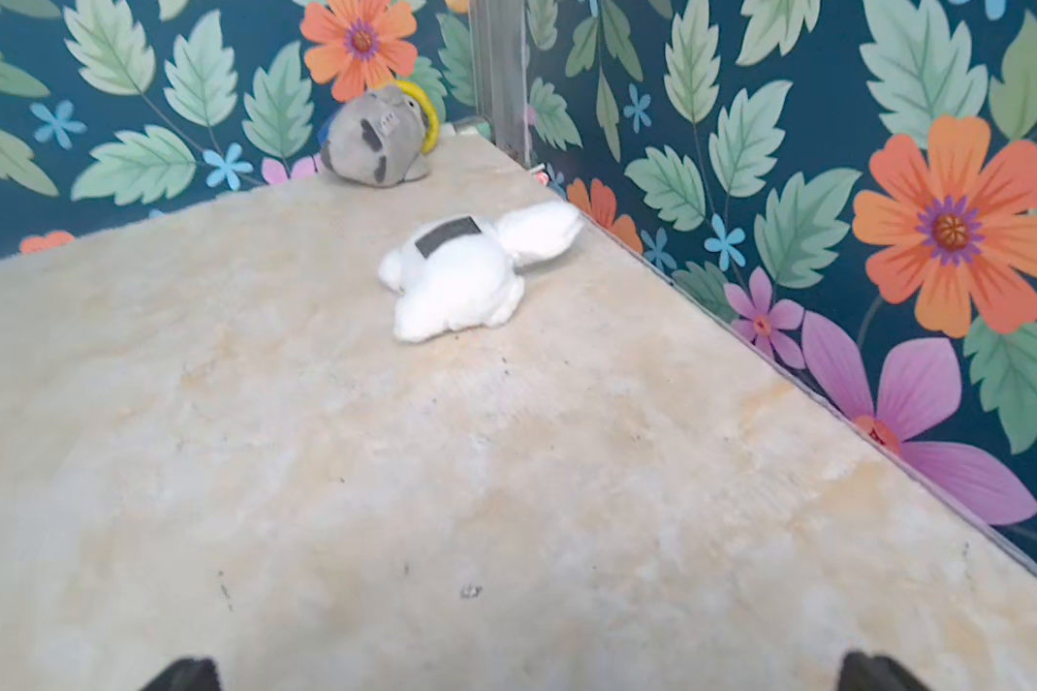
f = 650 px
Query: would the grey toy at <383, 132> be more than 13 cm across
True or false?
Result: false
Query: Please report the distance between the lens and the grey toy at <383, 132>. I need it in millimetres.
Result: 444
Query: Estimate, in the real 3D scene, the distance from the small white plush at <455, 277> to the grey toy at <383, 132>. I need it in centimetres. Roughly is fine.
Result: 16
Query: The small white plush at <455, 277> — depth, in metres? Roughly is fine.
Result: 0.33
